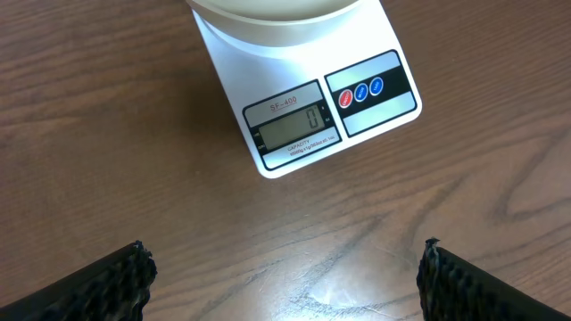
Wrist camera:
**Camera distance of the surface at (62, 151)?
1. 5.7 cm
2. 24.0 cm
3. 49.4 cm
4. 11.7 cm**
2. 24.0 cm

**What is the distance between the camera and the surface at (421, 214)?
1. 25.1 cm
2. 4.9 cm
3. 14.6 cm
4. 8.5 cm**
1. 25.1 cm

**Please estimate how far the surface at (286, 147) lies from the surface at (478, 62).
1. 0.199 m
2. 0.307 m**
1. 0.199 m

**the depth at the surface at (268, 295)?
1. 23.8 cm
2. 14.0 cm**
1. 23.8 cm

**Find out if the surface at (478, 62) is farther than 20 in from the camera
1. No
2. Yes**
1. No

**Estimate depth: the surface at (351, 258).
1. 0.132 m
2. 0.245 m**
2. 0.245 m

